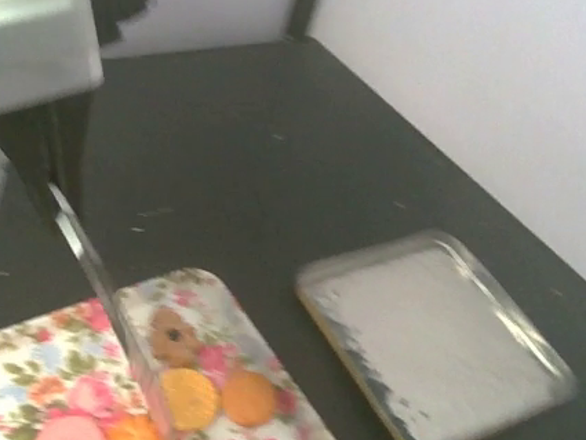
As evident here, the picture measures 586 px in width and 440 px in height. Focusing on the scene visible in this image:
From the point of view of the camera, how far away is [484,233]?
0.656 meters

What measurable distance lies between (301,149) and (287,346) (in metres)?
0.271

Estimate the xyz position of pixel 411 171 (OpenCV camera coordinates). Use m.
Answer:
(0.131, -0.055, 0.704)

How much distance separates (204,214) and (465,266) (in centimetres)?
25.4

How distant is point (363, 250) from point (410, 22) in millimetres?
336

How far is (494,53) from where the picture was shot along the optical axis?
2.252 feet

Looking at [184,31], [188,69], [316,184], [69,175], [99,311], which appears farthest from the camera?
[184,31]

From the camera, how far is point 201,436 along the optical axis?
0.400m

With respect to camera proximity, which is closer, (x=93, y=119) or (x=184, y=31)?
(x=93, y=119)

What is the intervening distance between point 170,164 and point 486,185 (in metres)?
0.370

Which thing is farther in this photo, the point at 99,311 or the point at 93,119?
the point at 93,119

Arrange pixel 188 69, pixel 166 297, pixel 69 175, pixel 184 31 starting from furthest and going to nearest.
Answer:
1. pixel 184 31
2. pixel 188 69
3. pixel 166 297
4. pixel 69 175

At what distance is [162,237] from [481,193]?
379mm

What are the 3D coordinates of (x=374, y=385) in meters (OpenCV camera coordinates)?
(0.061, 0.127, 0.472)

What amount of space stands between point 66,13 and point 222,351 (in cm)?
35.3

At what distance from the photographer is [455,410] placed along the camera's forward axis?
477mm

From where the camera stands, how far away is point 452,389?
49.1 centimetres

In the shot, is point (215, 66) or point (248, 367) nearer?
point (248, 367)

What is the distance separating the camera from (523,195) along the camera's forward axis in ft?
2.282

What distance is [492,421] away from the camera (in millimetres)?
478

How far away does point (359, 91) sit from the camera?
0.810m

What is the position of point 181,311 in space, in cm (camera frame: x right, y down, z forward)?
(-9.0, 7.3, 47.0)

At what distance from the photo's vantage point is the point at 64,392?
1.287 feet
